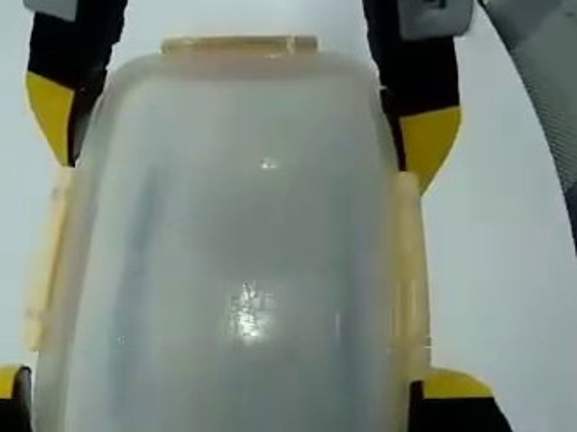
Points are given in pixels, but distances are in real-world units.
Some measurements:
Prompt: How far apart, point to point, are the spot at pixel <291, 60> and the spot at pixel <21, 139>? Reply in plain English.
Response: 18.3 cm or so.

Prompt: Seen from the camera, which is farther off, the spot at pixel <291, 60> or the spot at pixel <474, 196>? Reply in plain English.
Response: The spot at pixel <474, 196>, by depth.

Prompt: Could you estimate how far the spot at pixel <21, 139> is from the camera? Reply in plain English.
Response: Estimated at 19.6 cm.

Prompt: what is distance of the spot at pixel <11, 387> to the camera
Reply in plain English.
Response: Estimated at 7.1 cm.

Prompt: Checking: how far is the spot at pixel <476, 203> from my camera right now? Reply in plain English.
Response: Roughly 19.3 cm.

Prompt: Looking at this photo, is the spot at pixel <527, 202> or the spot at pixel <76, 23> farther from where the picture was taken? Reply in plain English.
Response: The spot at pixel <527, 202> sits farther back.

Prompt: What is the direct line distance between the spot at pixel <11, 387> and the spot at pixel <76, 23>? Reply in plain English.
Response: It comes to 10.7 cm.

